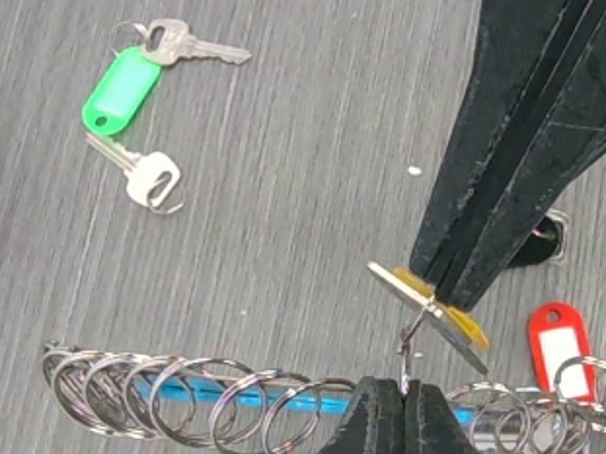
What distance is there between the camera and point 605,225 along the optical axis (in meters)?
0.306

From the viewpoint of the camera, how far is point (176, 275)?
0.350 metres

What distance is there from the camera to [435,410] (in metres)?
0.118

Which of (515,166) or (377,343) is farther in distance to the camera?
(377,343)

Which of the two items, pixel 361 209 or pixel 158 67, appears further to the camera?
pixel 158 67

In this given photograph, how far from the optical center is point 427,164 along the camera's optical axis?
0.334m

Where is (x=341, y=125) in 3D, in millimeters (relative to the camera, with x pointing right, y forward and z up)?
(18, 350, 45)

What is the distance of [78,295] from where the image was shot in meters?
0.360

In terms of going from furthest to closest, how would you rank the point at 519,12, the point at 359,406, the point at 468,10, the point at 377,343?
the point at 468,10, the point at 377,343, the point at 359,406, the point at 519,12

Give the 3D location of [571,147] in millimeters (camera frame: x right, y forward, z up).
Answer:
(37, 103, 11)

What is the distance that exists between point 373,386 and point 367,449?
33mm

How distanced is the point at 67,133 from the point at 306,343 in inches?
6.17

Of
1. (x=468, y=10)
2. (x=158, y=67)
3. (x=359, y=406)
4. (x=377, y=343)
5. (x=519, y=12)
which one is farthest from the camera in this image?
(x=158, y=67)

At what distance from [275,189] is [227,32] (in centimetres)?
8.4

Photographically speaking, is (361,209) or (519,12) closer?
(519,12)

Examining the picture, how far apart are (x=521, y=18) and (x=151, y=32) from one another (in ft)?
1.027

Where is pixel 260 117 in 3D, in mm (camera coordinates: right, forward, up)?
(-18, 361, 49)

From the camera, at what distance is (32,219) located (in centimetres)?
37.7

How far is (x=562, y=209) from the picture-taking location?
1.026 feet

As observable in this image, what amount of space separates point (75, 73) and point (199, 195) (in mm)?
93

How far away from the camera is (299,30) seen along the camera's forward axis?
1.211 feet

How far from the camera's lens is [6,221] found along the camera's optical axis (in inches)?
14.98

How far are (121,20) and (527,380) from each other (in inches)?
10.14
